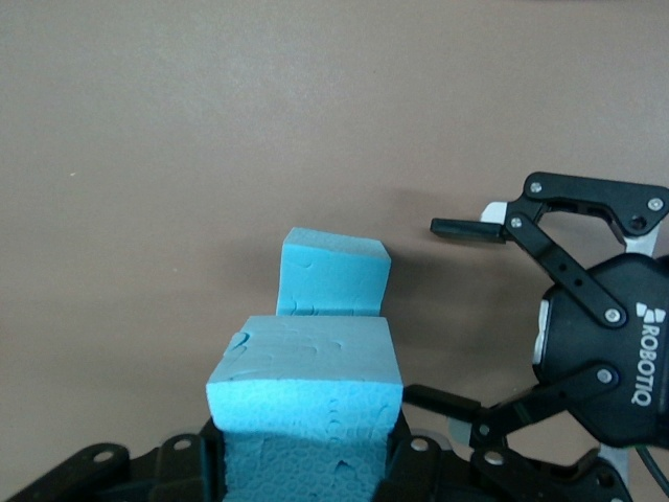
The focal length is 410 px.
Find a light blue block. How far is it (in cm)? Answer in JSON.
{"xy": [332, 274], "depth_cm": 21.7}
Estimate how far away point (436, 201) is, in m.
0.269
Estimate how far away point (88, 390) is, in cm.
29.0
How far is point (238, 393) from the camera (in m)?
0.133
